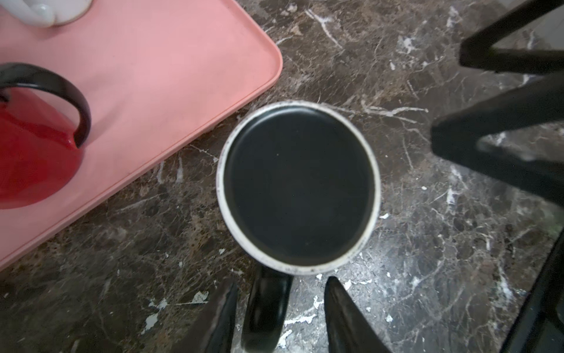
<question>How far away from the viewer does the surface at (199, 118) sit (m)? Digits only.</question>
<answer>0.197</answer>
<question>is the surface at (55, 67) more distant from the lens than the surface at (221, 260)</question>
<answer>Yes</answer>
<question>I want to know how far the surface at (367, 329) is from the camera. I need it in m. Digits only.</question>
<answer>0.064</answer>
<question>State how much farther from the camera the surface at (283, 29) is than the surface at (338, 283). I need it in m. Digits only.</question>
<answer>0.157</answer>
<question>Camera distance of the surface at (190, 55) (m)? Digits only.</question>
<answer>0.215</answer>
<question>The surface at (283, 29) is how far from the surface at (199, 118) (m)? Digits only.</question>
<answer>0.152</answer>
